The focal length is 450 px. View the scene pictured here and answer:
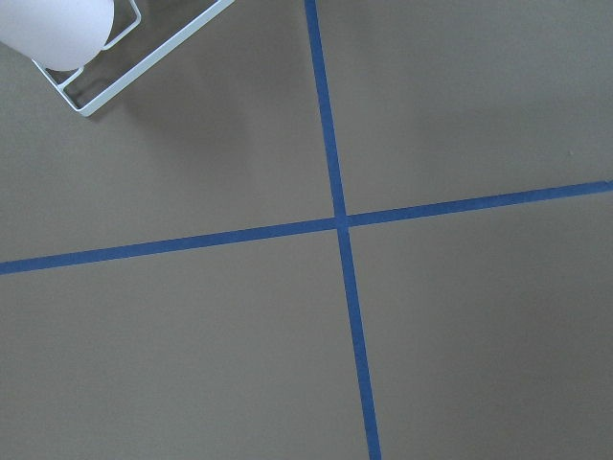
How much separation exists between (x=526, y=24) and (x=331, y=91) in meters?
0.181

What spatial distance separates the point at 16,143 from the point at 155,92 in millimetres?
124

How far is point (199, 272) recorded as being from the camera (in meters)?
0.371

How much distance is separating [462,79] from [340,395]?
287mm

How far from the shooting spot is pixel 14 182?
1.224 ft

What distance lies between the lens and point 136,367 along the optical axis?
0.366 metres

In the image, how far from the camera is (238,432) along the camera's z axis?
1.195 feet

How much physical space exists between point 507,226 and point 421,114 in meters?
0.120

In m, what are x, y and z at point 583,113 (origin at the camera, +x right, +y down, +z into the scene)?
(0.240, -0.103, 0.384)

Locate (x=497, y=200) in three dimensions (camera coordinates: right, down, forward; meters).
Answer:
(0.162, -0.027, 0.379)

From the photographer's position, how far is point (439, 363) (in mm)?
370

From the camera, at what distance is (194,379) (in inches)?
14.42

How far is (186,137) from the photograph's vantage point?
37.8cm

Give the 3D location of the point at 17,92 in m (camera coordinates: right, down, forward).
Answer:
(-0.247, -0.119, 0.378)

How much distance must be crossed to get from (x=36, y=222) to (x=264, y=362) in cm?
22.3

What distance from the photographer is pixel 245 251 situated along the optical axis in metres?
0.373

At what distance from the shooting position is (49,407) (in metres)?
0.363

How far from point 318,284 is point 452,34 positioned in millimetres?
245
